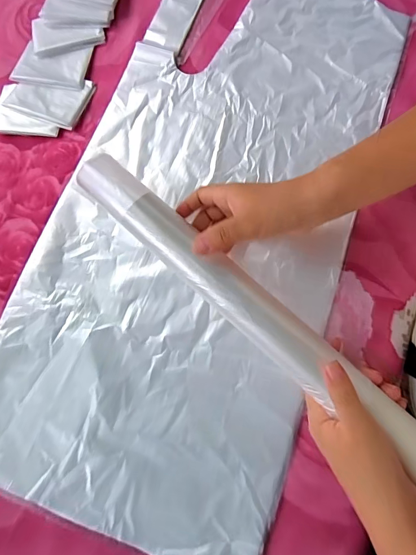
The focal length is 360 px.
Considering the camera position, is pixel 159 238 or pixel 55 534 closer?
pixel 159 238

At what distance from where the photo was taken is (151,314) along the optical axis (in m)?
0.397

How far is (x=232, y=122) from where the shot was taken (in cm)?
37.9

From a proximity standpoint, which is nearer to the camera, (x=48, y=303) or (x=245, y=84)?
(x=245, y=84)

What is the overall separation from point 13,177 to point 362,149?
0.381 meters

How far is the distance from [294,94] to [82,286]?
31.3 cm

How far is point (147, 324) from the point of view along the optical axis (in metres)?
0.398

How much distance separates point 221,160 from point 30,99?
235 millimetres

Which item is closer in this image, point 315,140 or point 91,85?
point 315,140

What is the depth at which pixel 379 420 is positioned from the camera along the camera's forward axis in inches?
12.02

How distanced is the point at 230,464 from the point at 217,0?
50.4cm

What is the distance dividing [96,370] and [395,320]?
29.7cm

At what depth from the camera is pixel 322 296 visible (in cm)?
37.3

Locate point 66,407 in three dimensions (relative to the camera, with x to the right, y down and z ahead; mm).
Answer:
(-128, 107, 415)

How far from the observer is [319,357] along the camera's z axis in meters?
0.310

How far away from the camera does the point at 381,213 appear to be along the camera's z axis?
358 mm

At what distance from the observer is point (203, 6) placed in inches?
14.84

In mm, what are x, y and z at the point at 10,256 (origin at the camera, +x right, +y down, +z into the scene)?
(-205, -35, 421)

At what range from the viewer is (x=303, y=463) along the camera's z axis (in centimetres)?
38.2

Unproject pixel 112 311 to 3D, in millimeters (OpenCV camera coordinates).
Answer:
(-92, 22, 404)

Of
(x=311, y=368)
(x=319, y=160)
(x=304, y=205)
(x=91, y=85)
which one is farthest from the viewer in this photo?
(x=91, y=85)

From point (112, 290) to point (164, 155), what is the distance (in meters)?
0.151

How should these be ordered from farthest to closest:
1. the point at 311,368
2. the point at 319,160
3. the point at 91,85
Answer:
the point at 91,85 → the point at 319,160 → the point at 311,368
